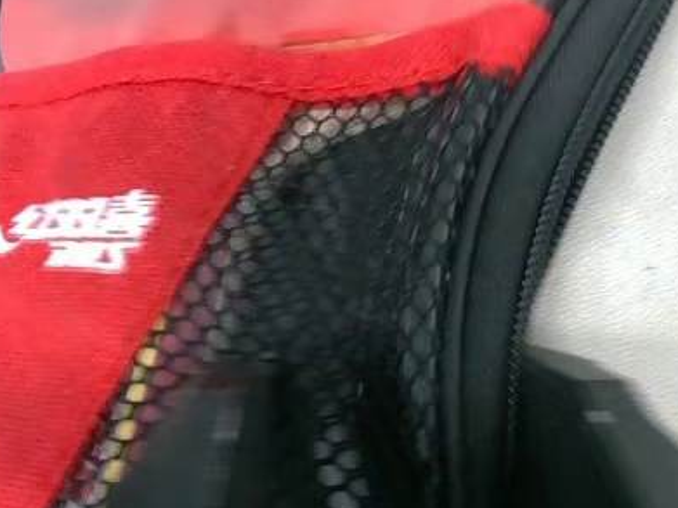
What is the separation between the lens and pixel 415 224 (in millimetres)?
92

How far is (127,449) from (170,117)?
2.18 inches

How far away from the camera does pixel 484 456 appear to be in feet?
0.268

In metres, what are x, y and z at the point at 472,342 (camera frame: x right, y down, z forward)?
(0.016, 0.011, 0.084)

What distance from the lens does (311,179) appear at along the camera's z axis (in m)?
0.106

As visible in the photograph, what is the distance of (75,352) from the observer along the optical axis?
104 millimetres

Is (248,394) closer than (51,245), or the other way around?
(248,394)

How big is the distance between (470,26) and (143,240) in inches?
2.33

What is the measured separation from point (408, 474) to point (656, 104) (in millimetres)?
68

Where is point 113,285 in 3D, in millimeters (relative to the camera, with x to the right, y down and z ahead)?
(-36, 5, 107)

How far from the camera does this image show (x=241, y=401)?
77 millimetres

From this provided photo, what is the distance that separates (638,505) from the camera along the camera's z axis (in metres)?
0.063

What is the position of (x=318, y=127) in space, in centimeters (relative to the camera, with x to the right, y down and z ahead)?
(-0.3, -2.0, 10.9)

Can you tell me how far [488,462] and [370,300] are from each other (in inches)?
1.01

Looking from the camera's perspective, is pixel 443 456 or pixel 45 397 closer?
pixel 443 456

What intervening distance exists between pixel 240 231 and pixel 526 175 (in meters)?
0.043

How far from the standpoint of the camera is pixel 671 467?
0.216 ft

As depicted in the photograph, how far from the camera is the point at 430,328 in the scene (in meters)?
0.085

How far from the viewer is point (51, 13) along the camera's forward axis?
0.488 ft

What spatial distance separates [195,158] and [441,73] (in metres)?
0.041
